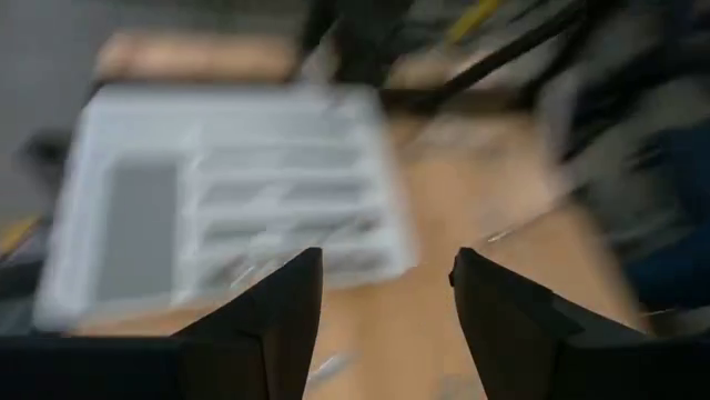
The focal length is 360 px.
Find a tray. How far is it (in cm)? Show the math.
Location: (222, 200)
Endpoints: (57, 211), (393, 160)
Span in pixels = sqrt((393 - 57)^2 + (211 - 160)^2) = 340 px
Actual span: about 43.6 cm
Depth = focal length * actual span / span in pixels = 360 * 43.6 / 340 = 46.2 cm
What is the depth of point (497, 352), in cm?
8.2
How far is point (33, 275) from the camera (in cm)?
38.7
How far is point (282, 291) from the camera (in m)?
0.07
